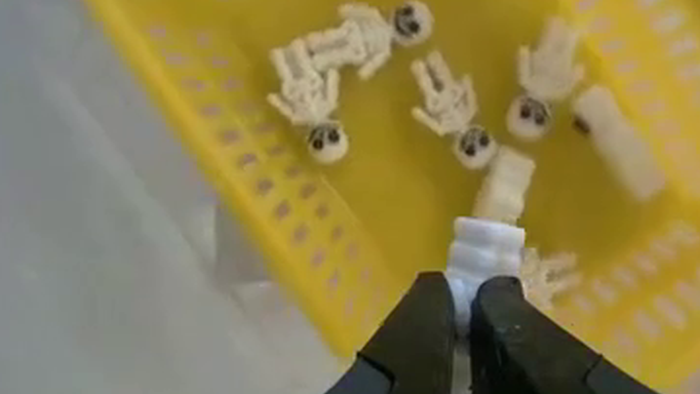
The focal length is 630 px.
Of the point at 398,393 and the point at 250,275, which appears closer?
the point at 398,393

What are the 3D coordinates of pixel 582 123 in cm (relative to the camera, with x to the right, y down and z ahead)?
(6.8, -2.1, 18.0)

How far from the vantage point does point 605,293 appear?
173mm

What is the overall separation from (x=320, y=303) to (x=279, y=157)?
4.9cm

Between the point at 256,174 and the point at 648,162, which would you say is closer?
the point at 256,174

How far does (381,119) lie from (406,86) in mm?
12

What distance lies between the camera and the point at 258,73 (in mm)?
183

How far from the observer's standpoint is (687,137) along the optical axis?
0.540ft

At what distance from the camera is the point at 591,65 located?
178mm

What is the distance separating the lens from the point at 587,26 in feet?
0.57

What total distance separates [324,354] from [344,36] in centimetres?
9.5

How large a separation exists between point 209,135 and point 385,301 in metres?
0.07

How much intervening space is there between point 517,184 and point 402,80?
0.04 m

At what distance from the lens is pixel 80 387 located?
0.20 metres

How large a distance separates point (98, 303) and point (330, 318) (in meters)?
0.09

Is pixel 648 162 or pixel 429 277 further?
pixel 648 162

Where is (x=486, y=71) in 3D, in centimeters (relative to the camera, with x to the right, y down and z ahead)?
(4.0, -3.7, 18.2)

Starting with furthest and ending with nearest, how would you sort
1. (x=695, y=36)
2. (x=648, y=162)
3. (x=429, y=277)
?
(x=648, y=162) > (x=695, y=36) > (x=429, y=277)

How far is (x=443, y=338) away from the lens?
0.08 metres

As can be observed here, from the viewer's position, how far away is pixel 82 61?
7.59 inches

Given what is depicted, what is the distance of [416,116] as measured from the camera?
18.1 centimetres

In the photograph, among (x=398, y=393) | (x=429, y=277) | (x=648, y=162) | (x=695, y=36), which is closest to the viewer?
(x=398, y=393)

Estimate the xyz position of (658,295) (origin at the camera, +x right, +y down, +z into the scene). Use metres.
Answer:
(0.081, 0.026, 0.159)
